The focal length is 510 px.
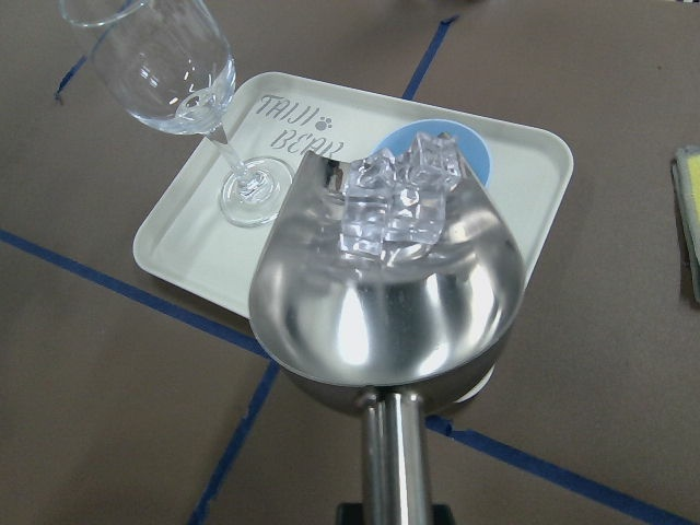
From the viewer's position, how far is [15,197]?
498 millimetres

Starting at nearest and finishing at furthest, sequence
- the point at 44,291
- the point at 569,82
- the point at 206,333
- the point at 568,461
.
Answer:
the point at 568,461, the point at 206,333, the point at 569,82, the point at 44,291

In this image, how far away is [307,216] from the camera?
19.5 cm

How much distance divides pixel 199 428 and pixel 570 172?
1.038 ft

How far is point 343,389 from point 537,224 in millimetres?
250

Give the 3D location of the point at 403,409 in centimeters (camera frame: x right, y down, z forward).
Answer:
(1.5, 4.3, 14.6)

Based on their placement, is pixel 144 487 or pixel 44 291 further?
pixel 44 291

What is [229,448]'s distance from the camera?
0.338 meters

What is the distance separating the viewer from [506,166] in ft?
1.262

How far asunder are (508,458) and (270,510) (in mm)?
148

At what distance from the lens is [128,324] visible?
0.401 metres

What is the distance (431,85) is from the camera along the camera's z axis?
440 mm

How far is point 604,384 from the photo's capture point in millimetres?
304

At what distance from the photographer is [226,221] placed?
0.423 meters

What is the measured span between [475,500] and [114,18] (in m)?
0.327

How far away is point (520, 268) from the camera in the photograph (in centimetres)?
17.4

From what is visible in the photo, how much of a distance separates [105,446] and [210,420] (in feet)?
0.265

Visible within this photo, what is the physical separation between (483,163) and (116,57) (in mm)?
217

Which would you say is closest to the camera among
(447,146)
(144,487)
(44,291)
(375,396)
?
(375,396)

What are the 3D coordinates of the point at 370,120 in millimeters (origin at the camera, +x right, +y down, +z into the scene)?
(16, -121, 437)

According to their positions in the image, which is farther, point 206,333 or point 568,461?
point 206,333

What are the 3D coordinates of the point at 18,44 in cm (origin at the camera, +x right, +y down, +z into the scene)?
(-41.4, -26.9, 62.4)

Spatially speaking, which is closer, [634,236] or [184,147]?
[634,236]
